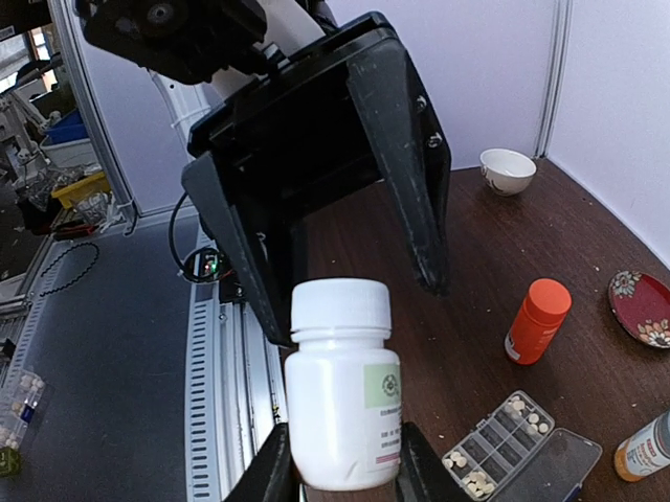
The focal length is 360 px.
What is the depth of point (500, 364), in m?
0.397
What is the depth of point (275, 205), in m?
0.157
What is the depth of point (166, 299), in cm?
51.3
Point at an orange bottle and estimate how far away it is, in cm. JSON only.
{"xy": [548, 302], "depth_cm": 33.1}
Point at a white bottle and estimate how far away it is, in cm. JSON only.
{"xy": [342, 377], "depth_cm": 7.2}
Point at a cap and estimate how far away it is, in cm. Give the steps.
Position in the image: (327, 303)
Opposite edges: (292, 305), (388, 304)
Size in the image = √((388 - 292)² + (305 - 304)²) = 96 px
Actual size ≈ 2.3 cm
Depth = focal length × actual size / size in the image = 360 × 2.3 / 96 = 8.6 cm
